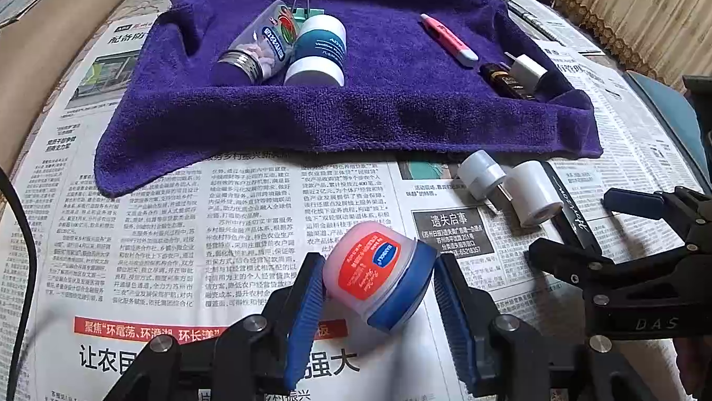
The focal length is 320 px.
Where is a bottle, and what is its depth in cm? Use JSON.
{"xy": [377, 270], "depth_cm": 10.1}
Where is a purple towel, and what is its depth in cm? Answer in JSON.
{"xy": [406, 95], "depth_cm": 17.0}
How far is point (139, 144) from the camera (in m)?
0.136
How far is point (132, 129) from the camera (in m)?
0.131
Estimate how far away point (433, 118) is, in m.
0.179
